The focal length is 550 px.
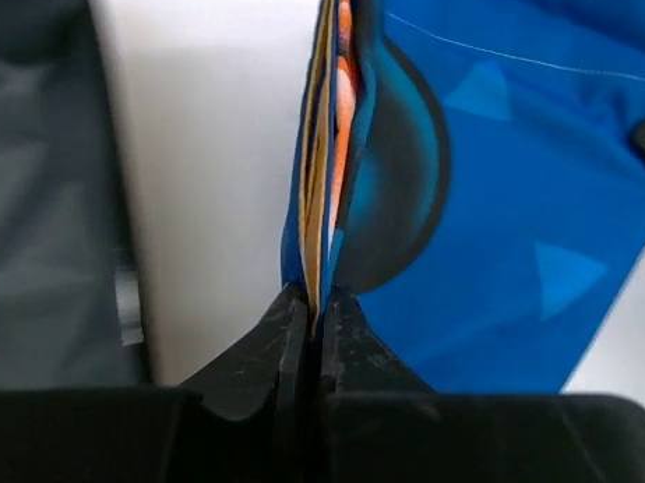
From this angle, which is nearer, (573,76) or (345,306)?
(345,306)

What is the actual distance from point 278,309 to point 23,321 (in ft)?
0.935

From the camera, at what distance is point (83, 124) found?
35.6cm

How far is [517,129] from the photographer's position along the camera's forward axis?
0.249 meters

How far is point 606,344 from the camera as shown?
521mm

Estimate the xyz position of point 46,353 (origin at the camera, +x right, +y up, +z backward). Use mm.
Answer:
(-172, -70, -345)

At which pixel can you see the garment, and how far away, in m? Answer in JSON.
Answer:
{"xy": [507, 171], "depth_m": 0.246}

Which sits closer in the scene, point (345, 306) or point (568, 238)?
point (345, 306)

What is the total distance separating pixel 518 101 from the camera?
0.823 ft

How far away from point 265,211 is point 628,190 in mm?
264

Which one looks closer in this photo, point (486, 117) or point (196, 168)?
point (486, 117)

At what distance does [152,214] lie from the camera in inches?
15.66

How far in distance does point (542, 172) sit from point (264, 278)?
0.769 ft

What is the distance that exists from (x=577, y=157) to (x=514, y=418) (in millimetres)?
239

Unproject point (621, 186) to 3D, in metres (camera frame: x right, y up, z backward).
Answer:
(0.133, 0.025, -0.237)

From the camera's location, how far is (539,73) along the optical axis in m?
0.251

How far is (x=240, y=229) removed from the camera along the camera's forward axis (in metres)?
0.421

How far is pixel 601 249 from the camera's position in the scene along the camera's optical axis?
239mm
